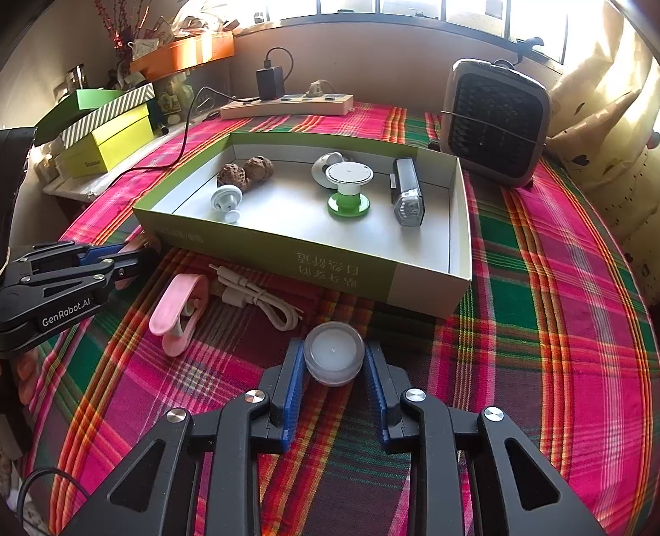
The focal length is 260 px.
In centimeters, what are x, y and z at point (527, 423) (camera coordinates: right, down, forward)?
(10.4, 8.0, 9.0)

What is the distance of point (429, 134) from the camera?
336 millimetres

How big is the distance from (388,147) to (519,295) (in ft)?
0.53

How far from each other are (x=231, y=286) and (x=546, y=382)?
19.3 cm

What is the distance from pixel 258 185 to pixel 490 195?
226 mm

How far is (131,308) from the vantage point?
14.5 cm

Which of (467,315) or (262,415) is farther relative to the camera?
(467,315)

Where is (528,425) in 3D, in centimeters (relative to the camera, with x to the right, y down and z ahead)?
(10.5, 8.1, 8.9)

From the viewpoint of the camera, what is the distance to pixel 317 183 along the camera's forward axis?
22.5 cm

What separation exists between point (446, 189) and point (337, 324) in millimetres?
175

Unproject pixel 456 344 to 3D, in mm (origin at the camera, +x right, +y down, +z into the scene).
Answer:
(68, 41, 125)

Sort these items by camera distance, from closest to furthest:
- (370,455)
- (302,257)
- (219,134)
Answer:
(370,455) → (302,257) → (219,134)

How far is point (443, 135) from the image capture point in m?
0.24

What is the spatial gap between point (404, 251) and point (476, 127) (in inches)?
6.79

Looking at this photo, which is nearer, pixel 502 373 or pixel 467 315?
pixel 502 373

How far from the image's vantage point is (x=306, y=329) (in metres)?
0.14

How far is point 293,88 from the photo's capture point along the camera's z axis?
20.86 inches

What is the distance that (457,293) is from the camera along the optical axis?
116mm

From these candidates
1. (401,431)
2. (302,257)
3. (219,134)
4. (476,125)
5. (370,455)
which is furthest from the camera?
(219,134)

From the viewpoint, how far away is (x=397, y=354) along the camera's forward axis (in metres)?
0.12

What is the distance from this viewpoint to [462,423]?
0.06m

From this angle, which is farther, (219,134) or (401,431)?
(219,134)

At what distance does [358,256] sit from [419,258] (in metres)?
0.06
